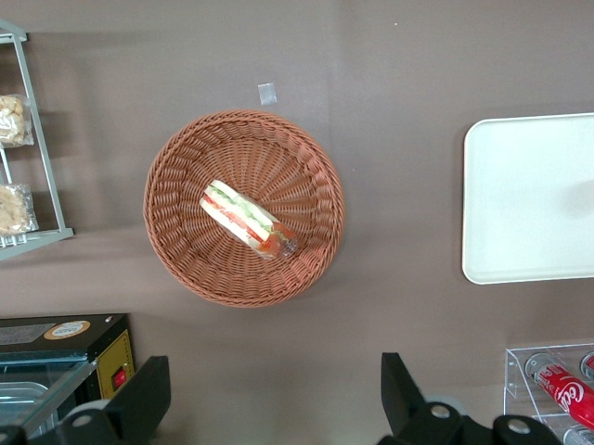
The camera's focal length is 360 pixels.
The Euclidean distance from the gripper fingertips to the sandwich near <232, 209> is 354 mm.
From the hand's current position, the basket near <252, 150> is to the left.
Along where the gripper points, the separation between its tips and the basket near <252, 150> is 414 mm.
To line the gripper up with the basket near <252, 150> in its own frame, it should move 58 mm to the left and 104 mm up.
